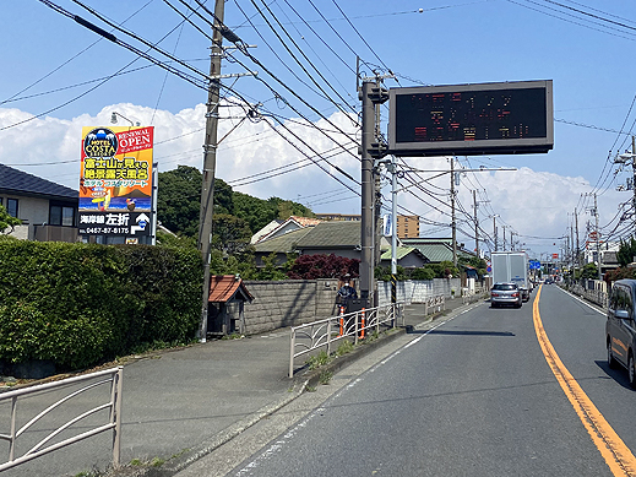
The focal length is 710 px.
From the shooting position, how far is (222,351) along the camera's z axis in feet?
55.3

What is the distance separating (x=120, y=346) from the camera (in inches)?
609

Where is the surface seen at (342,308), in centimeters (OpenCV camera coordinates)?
(72, 203, 2059)

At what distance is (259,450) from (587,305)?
145 ft

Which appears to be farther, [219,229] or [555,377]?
[219,229]

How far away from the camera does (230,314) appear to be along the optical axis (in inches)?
808

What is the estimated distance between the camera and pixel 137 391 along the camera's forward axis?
11429 mm

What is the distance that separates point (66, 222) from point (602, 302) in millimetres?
34453

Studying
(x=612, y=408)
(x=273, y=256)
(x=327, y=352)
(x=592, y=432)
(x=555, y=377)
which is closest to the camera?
(x=592, y=432)

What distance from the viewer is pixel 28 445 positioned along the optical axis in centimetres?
570

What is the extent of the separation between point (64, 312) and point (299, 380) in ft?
14.8

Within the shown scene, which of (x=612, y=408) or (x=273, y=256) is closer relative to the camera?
(x=612, y=408)

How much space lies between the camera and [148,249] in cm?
1654

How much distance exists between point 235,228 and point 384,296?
18.2 metres

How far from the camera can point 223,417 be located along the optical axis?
953 cm

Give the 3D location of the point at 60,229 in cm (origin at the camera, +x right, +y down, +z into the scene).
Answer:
(-1265, -44, 3578)

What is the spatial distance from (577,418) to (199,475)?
498 centimetres

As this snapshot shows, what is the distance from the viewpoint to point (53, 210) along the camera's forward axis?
37.6 m

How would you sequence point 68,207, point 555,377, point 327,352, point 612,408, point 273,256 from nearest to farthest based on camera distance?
point 612,408, point 555,377, point 327,352, point 68,207, point 273,256

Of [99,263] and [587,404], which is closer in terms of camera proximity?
[587,404]

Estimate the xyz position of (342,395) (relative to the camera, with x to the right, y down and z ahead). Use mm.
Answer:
(400, 2507, 11363)

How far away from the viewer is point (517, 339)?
2102cm

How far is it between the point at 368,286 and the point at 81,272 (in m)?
10.2
